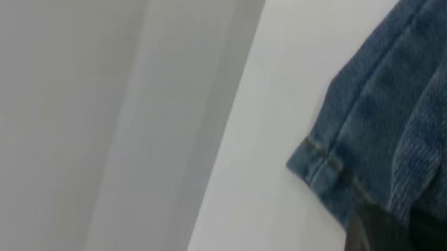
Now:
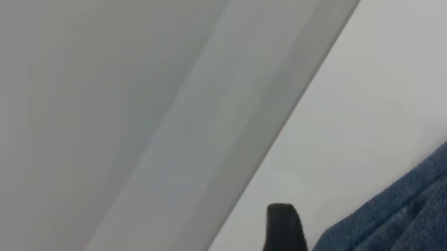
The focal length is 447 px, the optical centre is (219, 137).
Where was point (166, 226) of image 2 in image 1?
[178, 130]
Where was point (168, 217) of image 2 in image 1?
[177, 122]
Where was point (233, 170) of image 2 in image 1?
[229, 57]
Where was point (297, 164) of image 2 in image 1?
[290, 28]
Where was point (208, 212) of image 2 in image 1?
[215, 106]
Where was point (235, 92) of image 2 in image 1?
out of view
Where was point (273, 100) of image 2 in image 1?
out of view
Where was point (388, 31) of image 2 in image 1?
out of view
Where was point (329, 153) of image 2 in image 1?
[321, 5]
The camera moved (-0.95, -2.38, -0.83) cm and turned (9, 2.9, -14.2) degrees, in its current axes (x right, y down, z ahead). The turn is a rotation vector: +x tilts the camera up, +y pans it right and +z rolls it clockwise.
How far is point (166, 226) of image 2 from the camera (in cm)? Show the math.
Same point in image 1: (178, 130)
Lens distortion: small
Without the rotation = (178, 130) rotated by (-9, -2.9, 14.2) degrees = (149, 187)
Parallax in y = 187 - 226 = -39 px
Pixels from centre = 187 - 137 = 50 px
Depth = (focal length * move down - pixels from centre * move ahead) / parallax = (447 * (-2.38) - 50 * (-0.83)) / (-39) = (-1063.86 - (-41.5)) / (-39) = -1022.36 / (-39) = 26.2 cm
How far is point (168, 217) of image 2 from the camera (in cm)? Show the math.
Same point in image 1: (177, 122)
Lens distortion: small
Without the rotation = (177, 122) rotated by (-9, -2.9, 14.2) degrees = (150, 179)
Parallax in y = 179 - 217 = -38 px
Pixels from centre = 179 - 137 = 42 px
Depth = (focal length * move down - pixels from centre * move ahead) / parallax = (447 * (-2.38) - 42 * (-0.83)) / (-38) = (-1063.86 - (-34.86)) / (-38) = -1029 / (-38) = 27.1 cm
